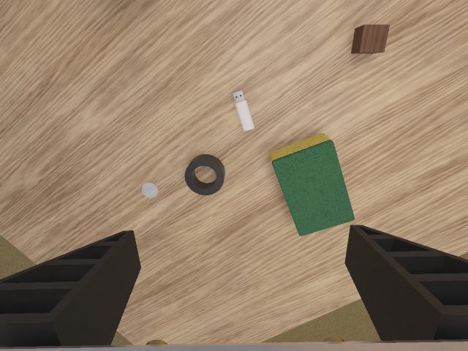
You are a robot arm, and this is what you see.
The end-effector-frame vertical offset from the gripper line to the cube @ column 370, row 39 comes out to 10 cm up.
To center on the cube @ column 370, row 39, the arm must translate right.
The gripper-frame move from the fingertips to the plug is 1 cm to the right, 2 cm up and 23 cm forward.
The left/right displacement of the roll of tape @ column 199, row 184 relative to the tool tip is 5 cm to the left.
